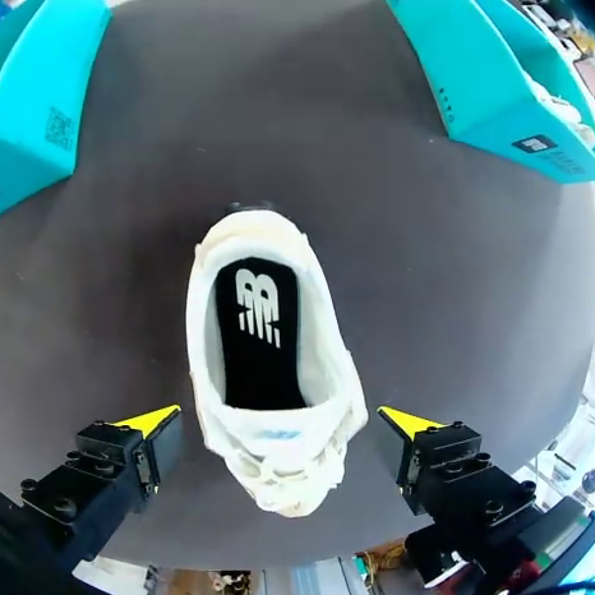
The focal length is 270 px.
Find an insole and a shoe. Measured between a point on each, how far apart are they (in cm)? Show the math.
Insole: pixel (257, 290), depth ≈ 18.6 cm
Shoe: pixel (275, 377), depth ≈ 20.5 cm
Difference across the image ≈ 6.7 cm
Depth difference = 20.5 − 18.6 = 1.9 cm
Straight-line distance = √(difference across the image² + depth difference²) = √(6.7² + 1.9²) = 7.0 cm
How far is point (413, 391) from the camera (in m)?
0.270
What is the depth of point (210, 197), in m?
0.210
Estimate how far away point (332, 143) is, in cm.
21.0
